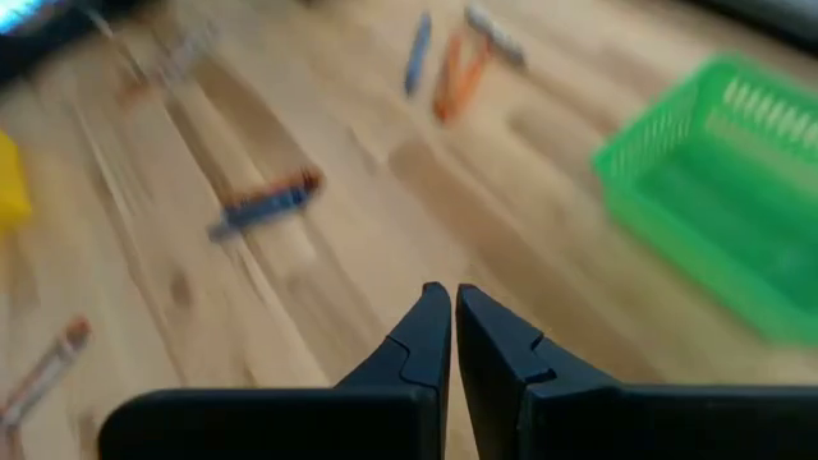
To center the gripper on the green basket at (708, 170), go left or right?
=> Right
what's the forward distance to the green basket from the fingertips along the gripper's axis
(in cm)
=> 18.1 centimeters
